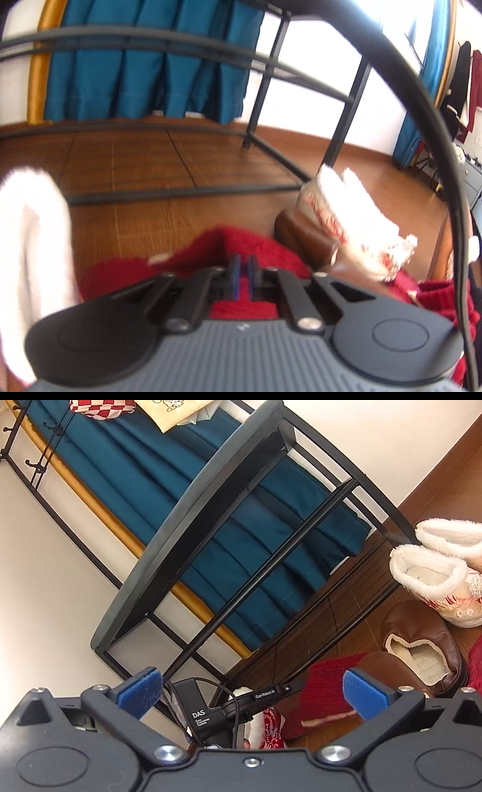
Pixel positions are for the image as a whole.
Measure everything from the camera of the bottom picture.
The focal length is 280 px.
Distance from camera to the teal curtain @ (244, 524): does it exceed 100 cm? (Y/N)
N.
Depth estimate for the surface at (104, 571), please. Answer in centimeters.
The surface at (104, 571) sits about 100.2 cm away.
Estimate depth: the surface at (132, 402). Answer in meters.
Depth: 0.741 m.
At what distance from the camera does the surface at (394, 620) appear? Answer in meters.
Roughly 0.423 m.
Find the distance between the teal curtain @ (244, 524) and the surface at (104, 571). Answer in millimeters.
It's about 566 mm.
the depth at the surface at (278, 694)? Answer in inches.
The camera is 13.6 in from the surface at (278, 694).
